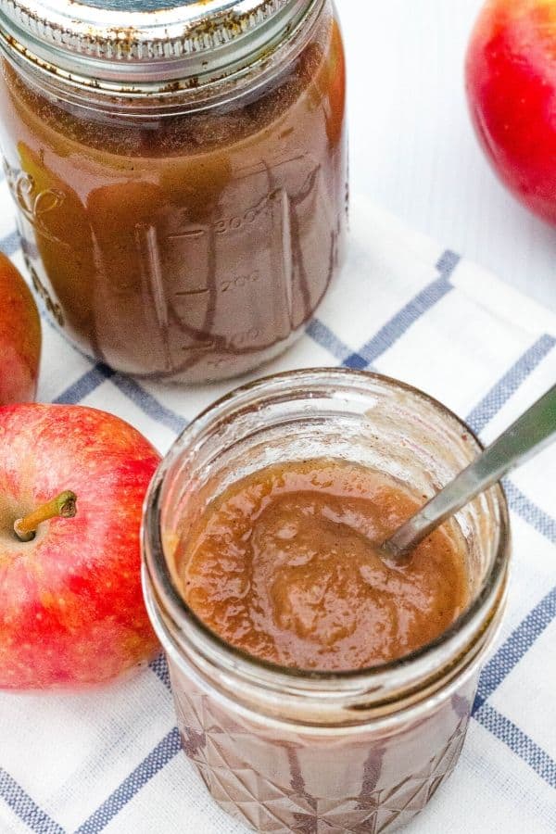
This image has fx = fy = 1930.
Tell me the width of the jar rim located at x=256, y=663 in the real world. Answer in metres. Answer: around 0.067 metres
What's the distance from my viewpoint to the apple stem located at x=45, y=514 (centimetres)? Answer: around 38.7 centimetres
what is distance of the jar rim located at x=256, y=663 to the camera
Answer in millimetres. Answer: around 337 millimetres
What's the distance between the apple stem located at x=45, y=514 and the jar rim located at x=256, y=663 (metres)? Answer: around 0.070 metres
